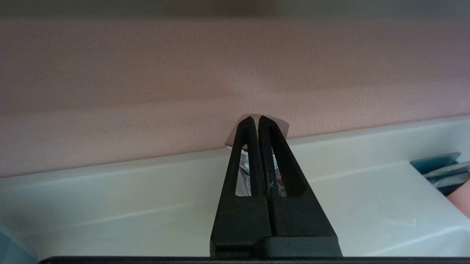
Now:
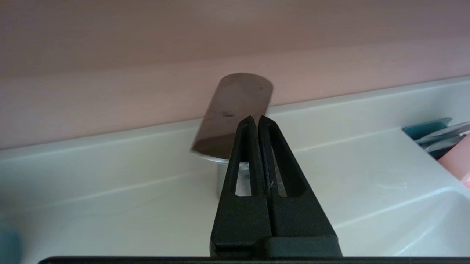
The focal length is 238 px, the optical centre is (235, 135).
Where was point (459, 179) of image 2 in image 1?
[469, 218]
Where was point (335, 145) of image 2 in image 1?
[344, 176]
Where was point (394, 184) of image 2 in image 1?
[404, 220]
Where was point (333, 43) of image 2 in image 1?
[346, 82]
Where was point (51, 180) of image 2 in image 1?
[68, 204]
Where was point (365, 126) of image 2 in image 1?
[374, 159]
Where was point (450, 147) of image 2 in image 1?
[459, 184]
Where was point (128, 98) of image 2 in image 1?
[148, 128]
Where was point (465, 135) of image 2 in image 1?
out of view
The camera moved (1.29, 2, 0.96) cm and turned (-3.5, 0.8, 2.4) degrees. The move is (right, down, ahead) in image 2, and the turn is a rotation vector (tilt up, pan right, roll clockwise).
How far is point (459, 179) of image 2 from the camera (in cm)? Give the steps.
In image 1: (469, 218)
Lens distortion: small
With the camera's turn undone = (469, 218) rotated by (3.5, -0.8, -2.4) degrees = (461, 192)
Parallax in y = 192 - 179 = 13 px
Pixels from centre = 192 - 135 = 57 px
Depth = (focal length * move down - pixels from centre * move ahead) / parallax = (238 * 2 - 57 * 0.96) / 13 = (476 - 54.72) / 13 = 421.28 / 13 = 32.4 cm
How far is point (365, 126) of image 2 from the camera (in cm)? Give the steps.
In image 1: (374, 159)
Lens distortion: small
With the camera's turn undone = (374, 159) rotated by (3.5, -0.8, -2.4) degrees = (370, 139)
Parallax in y = 139 - 126 = 13 px
Pixels from centre = 139 - 135 = 4 px
Depth = (focal length * move down - pixels from centre * move ahead) / parallax = (238 * 2 - 4 * 0.96) / 13 = (476 - 3.84) / 13 = 472.16 / 13 = 36.3 cm
